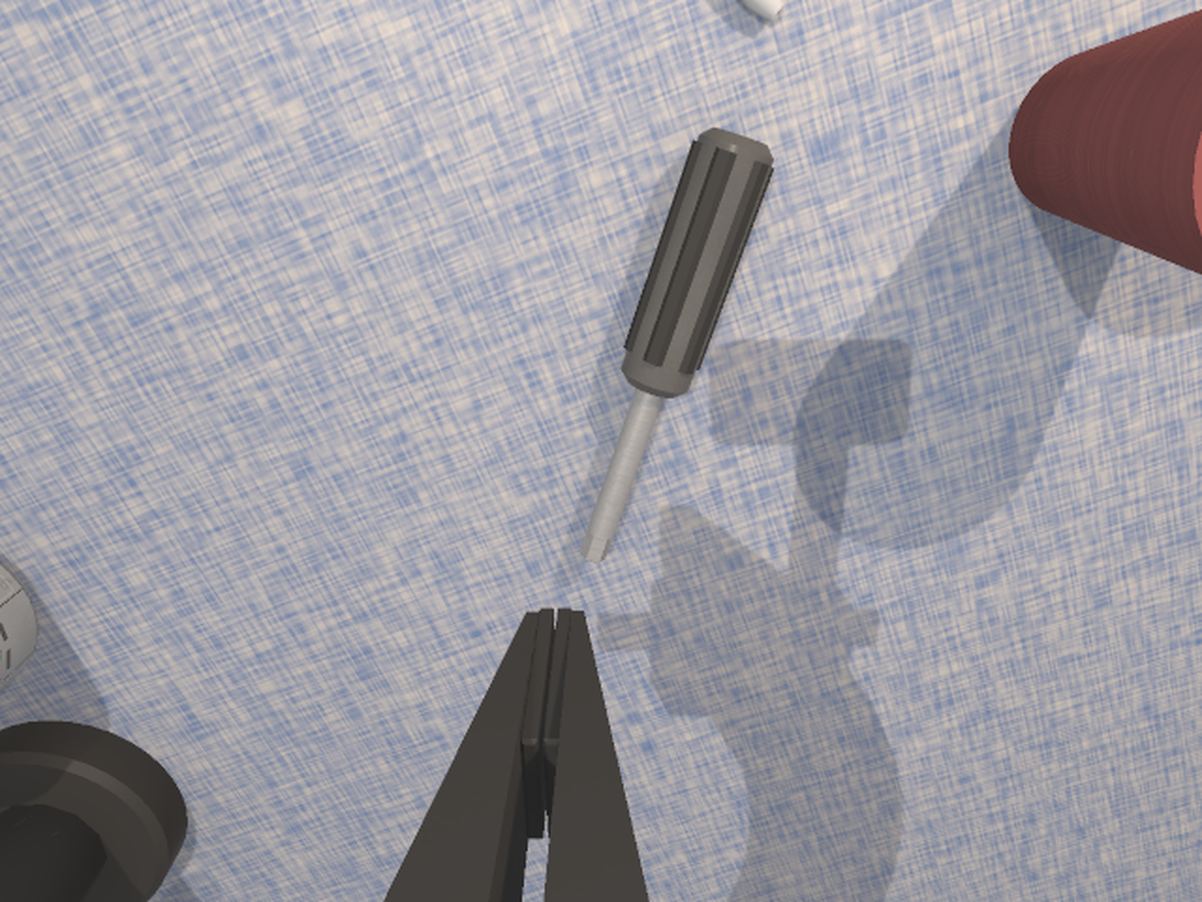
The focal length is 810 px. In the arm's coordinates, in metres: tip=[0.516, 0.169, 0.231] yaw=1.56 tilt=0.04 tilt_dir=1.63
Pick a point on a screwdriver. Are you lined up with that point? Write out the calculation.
Screwdriver: at (682, 299)
Spot straight below the gripper: (566, 389)
Error right in the image ≈ 0.036 m
Error up in the image ≈ 0.034 m
Image right, in the arm's axes = (cos(yaw), sin(yaw)) = (cos(1.56), sin(1.56)) = (0.011, 1.000)
Image up, in the arm's axes = (-sin(yaw), cos(yaw)) = (-1.000, 0.011)
Move = error right × image right + error up × image up = 0.036 × (0.011, 1.000) + 0.034 × (-1.000, 0.011) = (-0.034, 0.036) m
Target = tip + move = (0.516, 0.169) + (-0.034, 0.036) = (0.482, 0.205) m
Length of the move = √((-0.034)² + 0.036²) = 0.050 m
Lined up (within 0.02 m)? 0.050 ≥ 0.02, so no
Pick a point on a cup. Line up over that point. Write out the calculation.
Cup: at (1122, 141)
Spot straight below the gripper: (566, 389)
Error right in the image ≈ 0.130 m
Error up in the image ≈ 0.077 m
Image right, in the arm's axes = (cos(yaw), sin(yaw)) = (cos(1.56), sin(1.56)) = (0.011, 1.000)
Image up, in the arm's axes = (-sin(yaw), cos(yaw)) = (-1.000, 0.011)
Move = error right × image right + error up × image up = 0.130 × (0.011, 1.000) + 0.077 × (-1.000, 0.011) = (-0.076, 0.131) m
Target = tip + move = (0.516, 0.169) + (-0.076, 0.131) = (0.440, 0.300) m
Length of the move = √((-0.076)² + 0.131²) = 0.151 m
Already lined up (within 0.02 m)? 0.151 ≥ 0.02, so no
